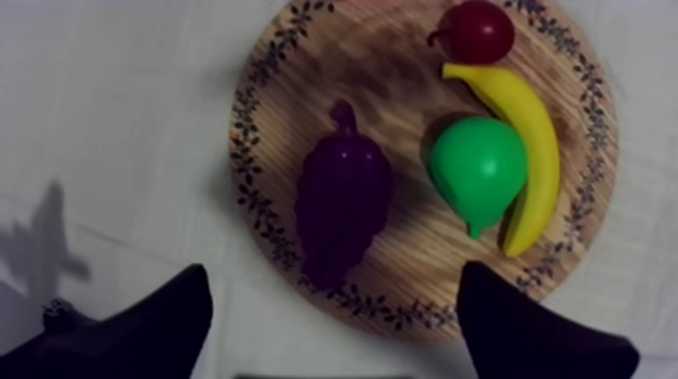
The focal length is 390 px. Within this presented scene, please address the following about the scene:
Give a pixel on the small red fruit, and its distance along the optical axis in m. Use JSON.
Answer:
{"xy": [477, 29], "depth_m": 0.232}

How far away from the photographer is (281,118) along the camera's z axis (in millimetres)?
289

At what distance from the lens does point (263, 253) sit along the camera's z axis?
297 mm

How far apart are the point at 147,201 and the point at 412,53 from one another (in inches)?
10.12

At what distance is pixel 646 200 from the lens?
259 mm

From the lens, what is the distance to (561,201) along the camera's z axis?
265mm

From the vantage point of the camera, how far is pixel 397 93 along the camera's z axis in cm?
27.9

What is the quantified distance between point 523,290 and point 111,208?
0.371m

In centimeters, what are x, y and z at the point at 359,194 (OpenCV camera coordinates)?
(0.6, 0.2, 24.7)

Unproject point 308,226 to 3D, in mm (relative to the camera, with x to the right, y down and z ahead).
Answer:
(-28, 23, 260)

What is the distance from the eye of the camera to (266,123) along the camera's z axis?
29.0cm

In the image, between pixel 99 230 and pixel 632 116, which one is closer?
pixel 632 116

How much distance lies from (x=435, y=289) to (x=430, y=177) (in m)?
0.085

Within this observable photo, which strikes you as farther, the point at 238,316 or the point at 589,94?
the point at 238,316

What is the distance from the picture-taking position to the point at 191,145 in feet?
1.016

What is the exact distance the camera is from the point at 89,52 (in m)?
0.316

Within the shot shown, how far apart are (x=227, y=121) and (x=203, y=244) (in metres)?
0.106

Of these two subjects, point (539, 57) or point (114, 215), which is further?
point (114, 215)
